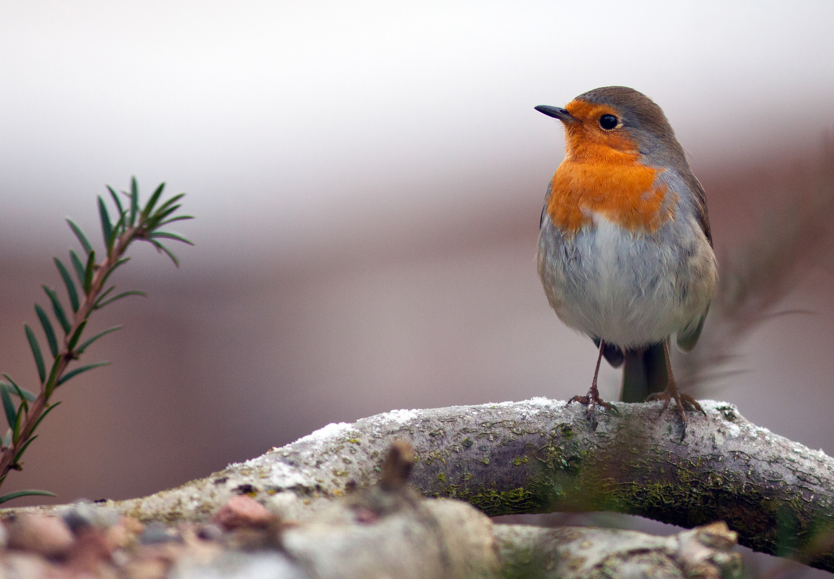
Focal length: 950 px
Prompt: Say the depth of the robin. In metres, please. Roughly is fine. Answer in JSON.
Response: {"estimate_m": 0.34}

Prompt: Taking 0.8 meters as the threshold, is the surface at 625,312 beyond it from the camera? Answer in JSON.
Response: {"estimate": false}

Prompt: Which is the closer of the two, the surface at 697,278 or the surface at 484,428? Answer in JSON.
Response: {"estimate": "surface at 484,428"}

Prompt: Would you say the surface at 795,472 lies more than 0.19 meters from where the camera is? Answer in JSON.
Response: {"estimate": true}

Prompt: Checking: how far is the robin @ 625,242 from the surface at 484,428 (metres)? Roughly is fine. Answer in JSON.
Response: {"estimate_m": 0.11}

